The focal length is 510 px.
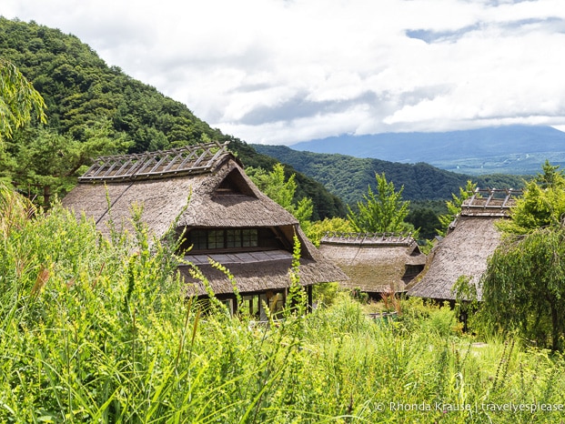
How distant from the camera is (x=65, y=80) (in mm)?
37630

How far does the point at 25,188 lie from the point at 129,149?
15.8 metres

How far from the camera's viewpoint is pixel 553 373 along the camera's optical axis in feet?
13.9

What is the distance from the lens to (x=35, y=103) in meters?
7.73

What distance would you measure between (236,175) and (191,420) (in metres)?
15.3

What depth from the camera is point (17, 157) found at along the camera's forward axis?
21.9 metres

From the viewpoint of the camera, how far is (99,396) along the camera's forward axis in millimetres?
1939

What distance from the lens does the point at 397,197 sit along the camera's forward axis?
1644 inches

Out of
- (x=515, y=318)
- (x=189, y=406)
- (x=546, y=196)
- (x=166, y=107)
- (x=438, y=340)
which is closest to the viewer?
(x=189, y=406)

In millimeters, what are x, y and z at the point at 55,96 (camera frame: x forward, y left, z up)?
(35911, 15927, 8057)

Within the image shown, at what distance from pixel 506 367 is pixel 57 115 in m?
35.4

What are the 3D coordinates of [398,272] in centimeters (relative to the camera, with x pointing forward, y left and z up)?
(3010, -682, -354)

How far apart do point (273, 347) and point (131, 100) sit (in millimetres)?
39471

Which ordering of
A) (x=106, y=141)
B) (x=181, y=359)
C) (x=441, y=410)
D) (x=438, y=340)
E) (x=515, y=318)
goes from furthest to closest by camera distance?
(x=106, y=141), (x=515, y=318), (x=438, y=340), (x=441, y=410), (x=181, y=359)

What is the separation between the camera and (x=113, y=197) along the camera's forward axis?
18462mm

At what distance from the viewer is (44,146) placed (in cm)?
2210

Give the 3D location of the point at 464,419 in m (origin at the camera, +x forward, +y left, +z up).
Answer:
(2.83, -1.00, -1.14)

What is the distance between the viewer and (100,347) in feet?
7.00

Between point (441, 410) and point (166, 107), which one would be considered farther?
point (166, 107)

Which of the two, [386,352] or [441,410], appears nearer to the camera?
[441,410]

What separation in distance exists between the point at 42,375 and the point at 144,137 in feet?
115

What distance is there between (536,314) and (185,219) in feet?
29.5

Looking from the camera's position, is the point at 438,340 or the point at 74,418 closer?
the point at 74,418
